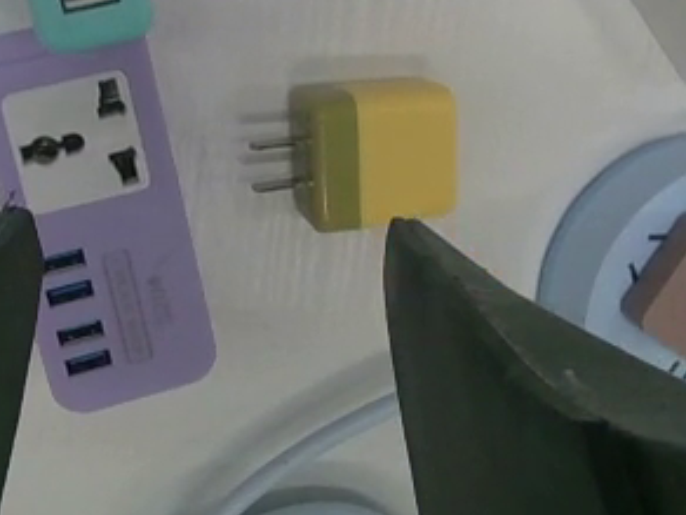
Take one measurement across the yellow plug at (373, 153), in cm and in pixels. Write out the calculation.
Real span ≈ 4.8 cm
Endpoints: (295, 158), (457, 149)
Span in the image = sqrt((457 - 295)^2 + (158 - 149)^2) = 162 px
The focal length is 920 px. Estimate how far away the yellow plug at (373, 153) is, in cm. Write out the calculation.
Distance from the camera = focal length * real span / span in the image = 920 * 4.8 / 162 = 27.3 cm
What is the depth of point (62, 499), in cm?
29.9
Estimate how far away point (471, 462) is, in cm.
9.0
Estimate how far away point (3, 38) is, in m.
0.235
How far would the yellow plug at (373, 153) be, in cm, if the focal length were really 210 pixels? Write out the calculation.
Distance from the camera = focal length * real span / span in the image = 210 * 4.8 / 162 = 6.2 cm
